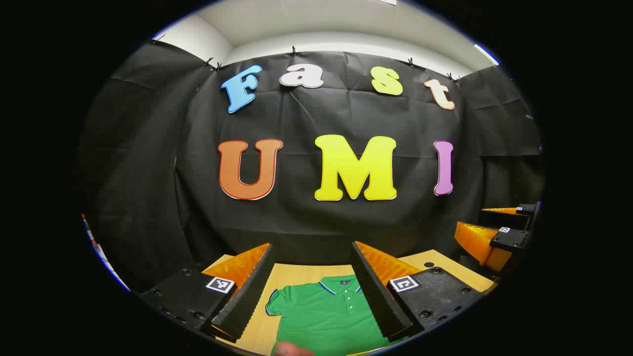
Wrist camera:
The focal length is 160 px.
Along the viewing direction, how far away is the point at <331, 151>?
About 60.1 centimetres
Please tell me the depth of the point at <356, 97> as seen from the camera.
About 60.6 centimetres
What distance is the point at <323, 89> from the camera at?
About 60.6 centimetres
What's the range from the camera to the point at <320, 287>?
About 43.2 centimetres
